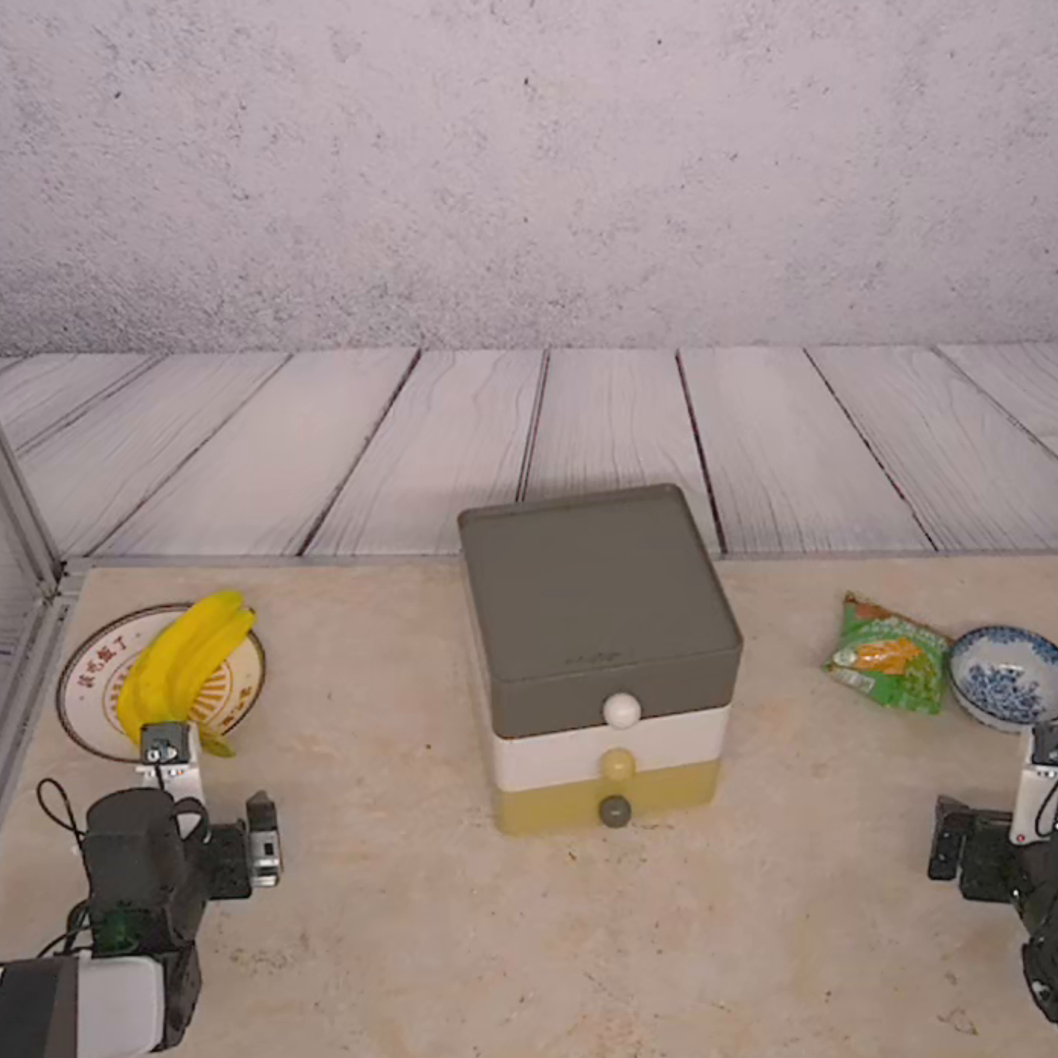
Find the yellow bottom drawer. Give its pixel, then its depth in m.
(618, 801), 0.998 m
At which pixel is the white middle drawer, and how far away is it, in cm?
(666, 742), 94.5 cm
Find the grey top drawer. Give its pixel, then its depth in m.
(595, 609), 0.911 m
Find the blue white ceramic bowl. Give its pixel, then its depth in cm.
(1000, 675), 111.7 cm
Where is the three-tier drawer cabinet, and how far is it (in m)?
(605, 627), 0.896 m
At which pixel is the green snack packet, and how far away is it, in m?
(889, 658), 1.083 m
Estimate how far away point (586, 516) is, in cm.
97.7
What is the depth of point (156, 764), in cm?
81.2
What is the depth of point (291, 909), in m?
0.98
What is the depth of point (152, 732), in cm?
83.1
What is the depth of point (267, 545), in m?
1.27
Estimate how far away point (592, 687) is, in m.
0.88
